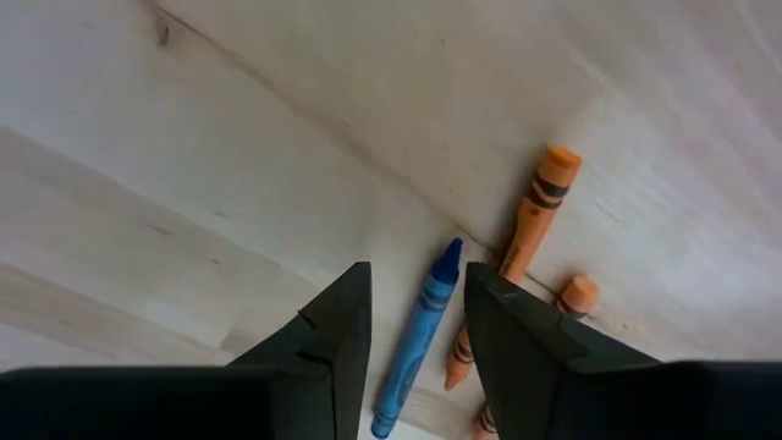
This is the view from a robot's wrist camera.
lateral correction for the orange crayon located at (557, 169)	Right.
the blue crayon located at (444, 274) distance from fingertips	6 millimetres.
